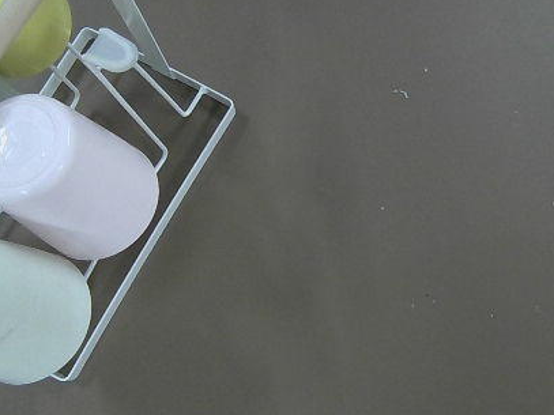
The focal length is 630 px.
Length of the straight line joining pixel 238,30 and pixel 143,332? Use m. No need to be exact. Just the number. 0.24
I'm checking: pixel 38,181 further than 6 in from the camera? yep
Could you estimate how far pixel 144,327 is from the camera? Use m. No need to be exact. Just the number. 0.45
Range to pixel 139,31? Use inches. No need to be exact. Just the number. 17
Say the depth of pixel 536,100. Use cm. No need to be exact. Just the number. 47
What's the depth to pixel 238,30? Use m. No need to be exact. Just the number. 0.50
